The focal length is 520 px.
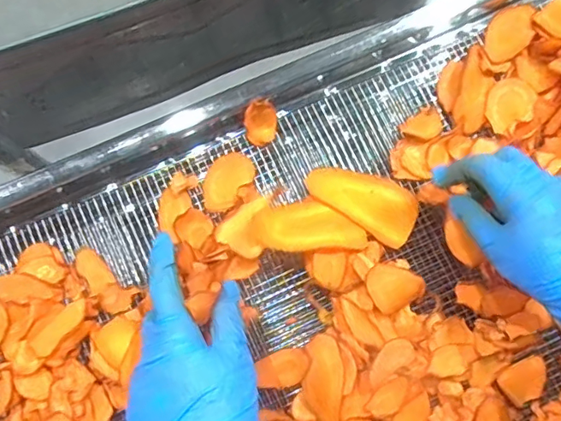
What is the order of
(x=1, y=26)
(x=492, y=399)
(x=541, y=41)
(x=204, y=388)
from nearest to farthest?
(x=204, y=388) → (x=492, y=399) → (x=541, y=41) → (x=1, y=26)

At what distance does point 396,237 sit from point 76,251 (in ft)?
0.86

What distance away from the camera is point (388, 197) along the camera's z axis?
420mm

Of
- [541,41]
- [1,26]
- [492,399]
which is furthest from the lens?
[1,26]

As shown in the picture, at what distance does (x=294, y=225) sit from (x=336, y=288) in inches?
2.32

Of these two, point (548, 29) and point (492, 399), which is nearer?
point (492, 399)

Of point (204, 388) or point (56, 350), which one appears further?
point (56, 350)

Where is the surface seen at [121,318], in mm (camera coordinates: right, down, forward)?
(-126, 86, 415)

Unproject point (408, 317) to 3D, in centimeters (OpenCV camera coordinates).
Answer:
(10.0, 8.3, 40.3)

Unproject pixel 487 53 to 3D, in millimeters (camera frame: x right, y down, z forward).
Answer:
(180, -137, 448)

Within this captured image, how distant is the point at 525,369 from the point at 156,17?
1.304 feet

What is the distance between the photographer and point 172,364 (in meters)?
0.32

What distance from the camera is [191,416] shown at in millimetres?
304

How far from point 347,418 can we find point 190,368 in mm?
149

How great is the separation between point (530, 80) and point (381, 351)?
0.26m

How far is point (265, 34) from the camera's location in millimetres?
479

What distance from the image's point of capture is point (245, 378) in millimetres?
327

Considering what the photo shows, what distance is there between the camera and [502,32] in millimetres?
454

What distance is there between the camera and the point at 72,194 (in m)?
0.44

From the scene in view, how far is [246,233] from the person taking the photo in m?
0.40

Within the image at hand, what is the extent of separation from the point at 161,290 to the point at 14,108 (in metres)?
0.22

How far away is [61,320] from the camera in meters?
0.41

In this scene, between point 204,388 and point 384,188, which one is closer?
point 204,388
